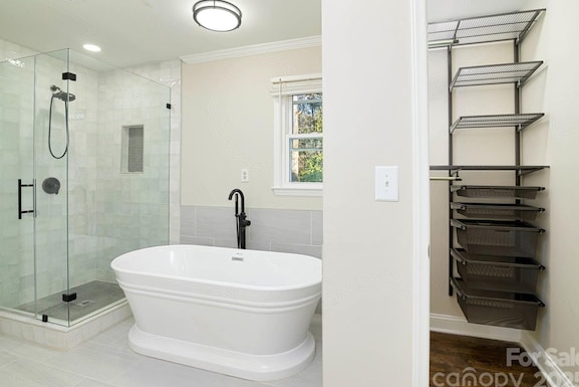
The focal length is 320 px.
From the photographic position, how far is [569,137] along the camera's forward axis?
4.39 feet

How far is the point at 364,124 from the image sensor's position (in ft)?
3.94

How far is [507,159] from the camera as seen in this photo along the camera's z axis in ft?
4.71

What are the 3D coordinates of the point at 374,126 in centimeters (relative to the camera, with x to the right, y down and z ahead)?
(32, -25, 119)

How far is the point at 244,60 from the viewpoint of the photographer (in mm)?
3155

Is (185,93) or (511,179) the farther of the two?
(185,93)

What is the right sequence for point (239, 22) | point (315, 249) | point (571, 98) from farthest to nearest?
point (315, 249), point (239, 22), point (571, 98)

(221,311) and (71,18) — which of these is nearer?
(221,311)

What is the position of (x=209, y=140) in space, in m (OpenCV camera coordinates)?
(-0.82, -0.55, 3.27)

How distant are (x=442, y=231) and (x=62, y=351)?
8.71 feet

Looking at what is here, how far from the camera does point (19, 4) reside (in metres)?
2.32

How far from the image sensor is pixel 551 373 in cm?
141

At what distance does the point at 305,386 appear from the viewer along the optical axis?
1.93 m

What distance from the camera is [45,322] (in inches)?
95.4

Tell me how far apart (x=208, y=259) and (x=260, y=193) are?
30.8 inches

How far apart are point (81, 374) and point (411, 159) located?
7.63 ft

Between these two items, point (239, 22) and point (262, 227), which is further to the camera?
point (262, 227)

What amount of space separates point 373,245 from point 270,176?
1.97 metres

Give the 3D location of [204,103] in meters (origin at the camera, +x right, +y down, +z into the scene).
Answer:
(-0.88, -0.93, 3.29)

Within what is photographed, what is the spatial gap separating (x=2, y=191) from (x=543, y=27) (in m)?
3.85

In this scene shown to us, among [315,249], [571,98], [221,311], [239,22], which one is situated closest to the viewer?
[571,98]

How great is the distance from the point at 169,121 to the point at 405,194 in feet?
9.58

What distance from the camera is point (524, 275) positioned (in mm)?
1461
